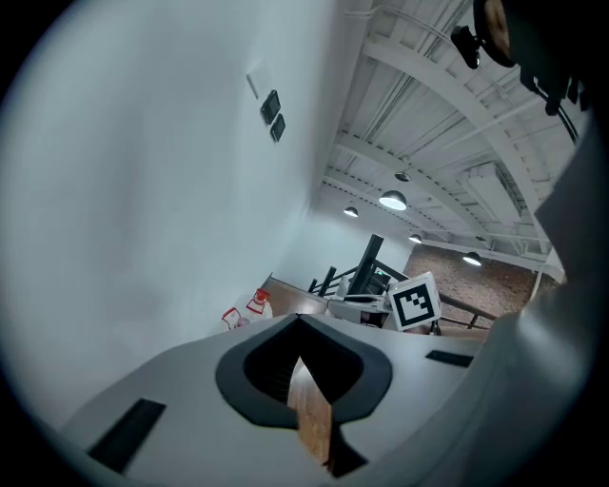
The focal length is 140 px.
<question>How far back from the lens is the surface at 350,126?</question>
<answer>207 cm</answer>
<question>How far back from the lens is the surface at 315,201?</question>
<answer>505 cm</answer>
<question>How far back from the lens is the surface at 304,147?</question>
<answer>101 cm</answer>
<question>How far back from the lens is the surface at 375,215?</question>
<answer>501 cm</answer>
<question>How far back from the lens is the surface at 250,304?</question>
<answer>82 cm</answer>
